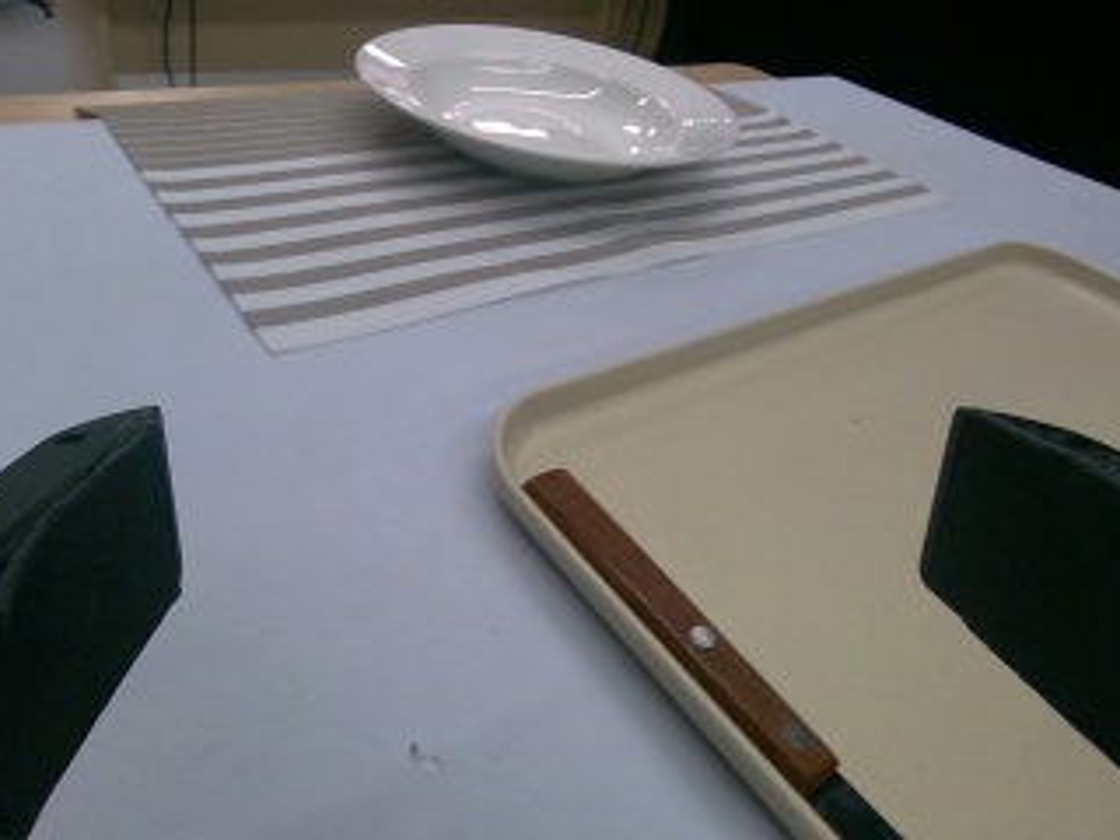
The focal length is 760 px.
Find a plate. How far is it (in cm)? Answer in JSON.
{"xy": [558, 110], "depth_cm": 46.9}
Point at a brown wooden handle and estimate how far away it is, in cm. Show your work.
Location: (684, 628)
Edges: (543, 478), (821, 779)
Apparent size = √((821 − 543)² + (779 − 478)²) = 410 px
Actual size ≈ 9.4 cm
Depth = focal length × actual size / apparent size = 760 × 9.4 / 410 = 17.4 cm
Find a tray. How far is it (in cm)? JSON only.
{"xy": [754, 442], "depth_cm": 25.3}
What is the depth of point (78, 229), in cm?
30.2
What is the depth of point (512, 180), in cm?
39.9
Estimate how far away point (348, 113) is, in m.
0.44
